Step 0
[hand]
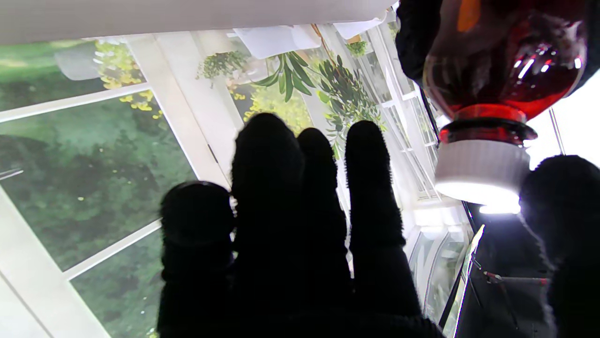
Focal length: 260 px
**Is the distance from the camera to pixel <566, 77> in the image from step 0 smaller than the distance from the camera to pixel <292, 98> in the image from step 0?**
yes

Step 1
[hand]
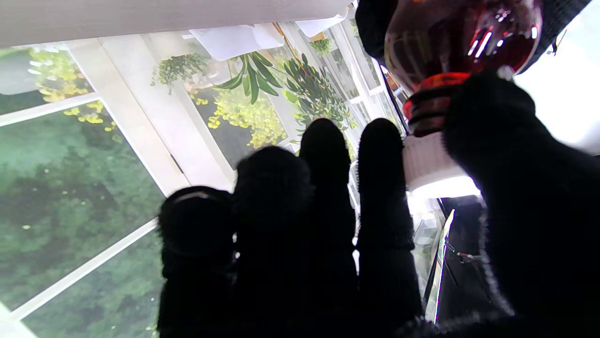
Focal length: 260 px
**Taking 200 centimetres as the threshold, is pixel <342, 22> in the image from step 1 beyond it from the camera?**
no

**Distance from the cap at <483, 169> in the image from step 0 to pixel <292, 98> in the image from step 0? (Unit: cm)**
57.0 centimetres

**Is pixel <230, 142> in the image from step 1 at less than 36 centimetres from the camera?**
no

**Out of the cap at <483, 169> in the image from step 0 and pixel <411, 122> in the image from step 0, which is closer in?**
the cap at <483, 169> in the image from step 0

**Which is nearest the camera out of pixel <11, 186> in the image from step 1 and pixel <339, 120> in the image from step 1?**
pixel <11, 186> in the image from step 1

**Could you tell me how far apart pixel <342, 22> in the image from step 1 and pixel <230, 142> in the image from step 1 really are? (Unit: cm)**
82.5 centimetres

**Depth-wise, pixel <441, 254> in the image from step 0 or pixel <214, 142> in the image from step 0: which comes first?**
pixel <214, 142> in the image from step 0

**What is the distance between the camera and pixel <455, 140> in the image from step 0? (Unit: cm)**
9.4 centimetres

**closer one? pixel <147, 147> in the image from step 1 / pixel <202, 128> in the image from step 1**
pixel <147, 147> in the image from step 1

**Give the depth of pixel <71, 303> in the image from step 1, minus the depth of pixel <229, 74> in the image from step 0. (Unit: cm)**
-19.6 centimetres

